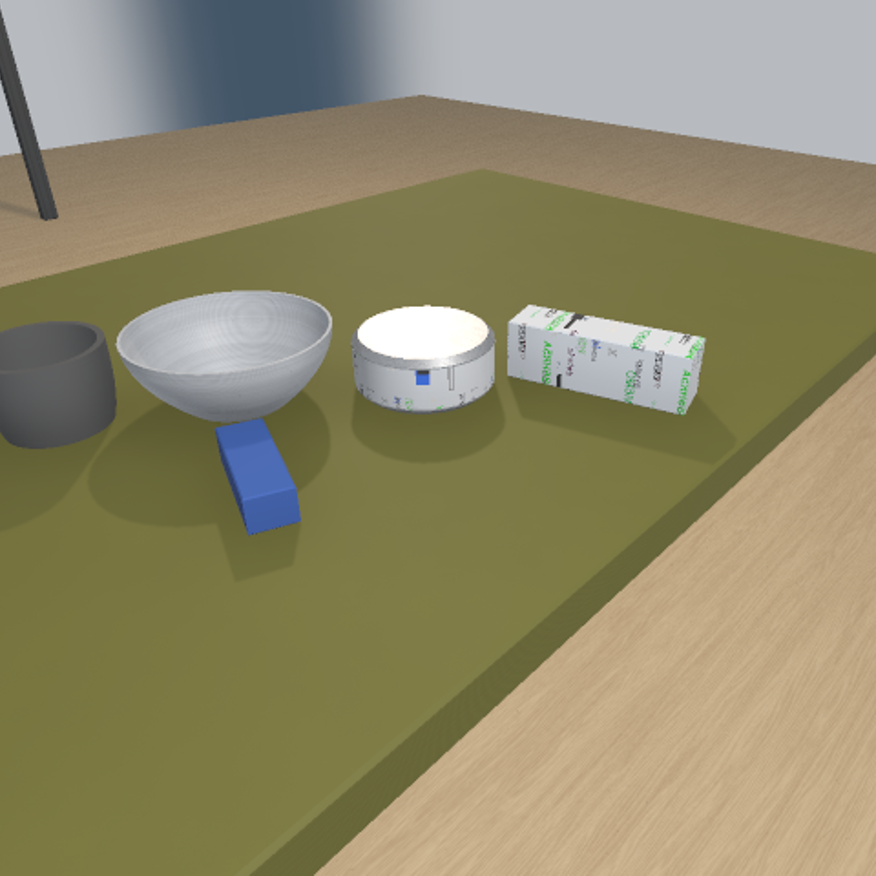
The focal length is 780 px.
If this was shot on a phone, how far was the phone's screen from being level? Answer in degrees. 59°
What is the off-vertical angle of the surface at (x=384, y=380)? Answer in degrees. 0°
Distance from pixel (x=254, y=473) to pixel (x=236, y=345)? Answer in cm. 16.0 cm
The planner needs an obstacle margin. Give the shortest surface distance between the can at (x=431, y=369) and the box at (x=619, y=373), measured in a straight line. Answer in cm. 0.9 cm
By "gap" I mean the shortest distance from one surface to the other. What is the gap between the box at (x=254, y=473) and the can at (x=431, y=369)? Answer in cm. 6.8 cm
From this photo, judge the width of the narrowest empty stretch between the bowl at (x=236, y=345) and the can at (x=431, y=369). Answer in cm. 1.2 cm
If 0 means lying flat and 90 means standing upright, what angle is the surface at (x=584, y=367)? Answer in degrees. 90°
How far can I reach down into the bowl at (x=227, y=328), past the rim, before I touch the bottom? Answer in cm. 4.2 cm
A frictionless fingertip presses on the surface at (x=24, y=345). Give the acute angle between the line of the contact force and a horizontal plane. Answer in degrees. 1°
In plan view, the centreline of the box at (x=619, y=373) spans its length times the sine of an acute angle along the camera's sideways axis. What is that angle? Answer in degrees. 60°
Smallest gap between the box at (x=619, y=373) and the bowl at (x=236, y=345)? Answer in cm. 10.4 cm
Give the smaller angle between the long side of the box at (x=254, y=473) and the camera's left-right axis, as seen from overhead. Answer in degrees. 67°
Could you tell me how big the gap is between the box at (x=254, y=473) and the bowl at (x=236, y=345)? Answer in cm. 1.5 cm
